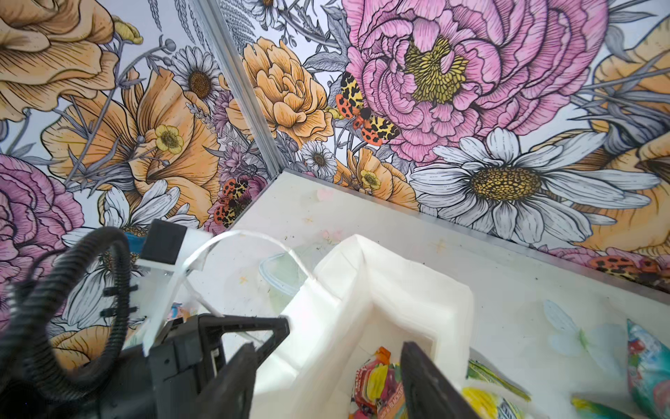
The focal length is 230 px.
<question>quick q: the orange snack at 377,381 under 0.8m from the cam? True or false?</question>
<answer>true</answer>
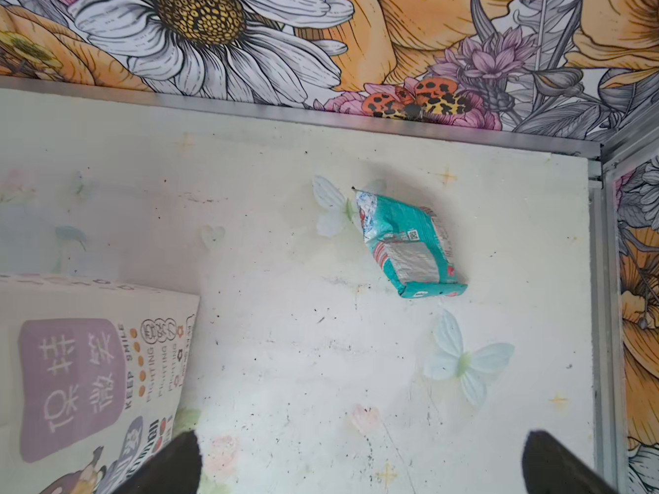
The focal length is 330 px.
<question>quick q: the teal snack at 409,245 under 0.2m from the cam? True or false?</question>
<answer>false</answer>
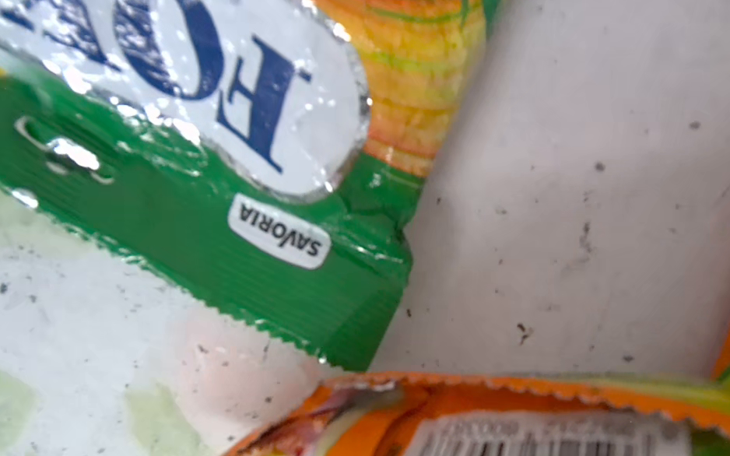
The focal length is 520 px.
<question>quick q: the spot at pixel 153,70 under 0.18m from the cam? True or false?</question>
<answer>true</answer>
